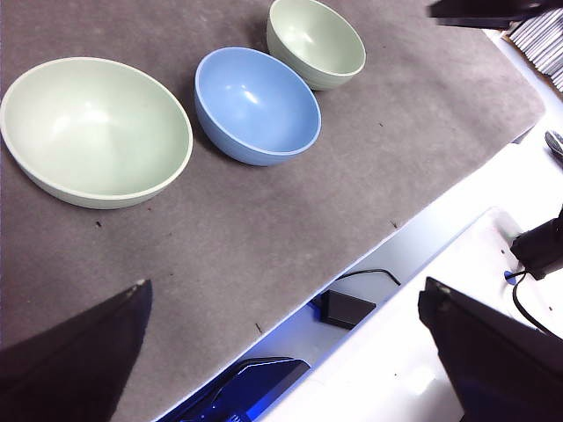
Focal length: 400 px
Question: How far must the fingertips go to be at the pale green bowl @ x=95, y=131?
A: 1.020 m B: 0.302 m C: 0.165 m D: 0.555 m
Answer: B: 0.302 m

Question: How far must the fingertips go to be at the blue bowl @ x=257, y=105?
A: 0.256 m B: 0.124 m C: 0.178 m D: 0.368 m
Answer: D: 0.368 m

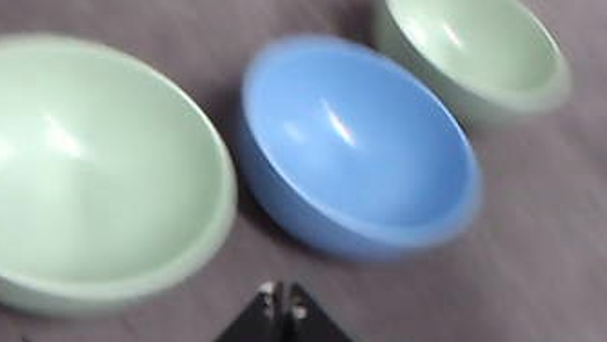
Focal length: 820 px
Question: How far must the fingertips go to be at the blue bowl @ x=357, y=146?
A: 0.367 m B: 0.972 m C: 0.226 m D: 0.598 m
Answer: A: 0.367 m

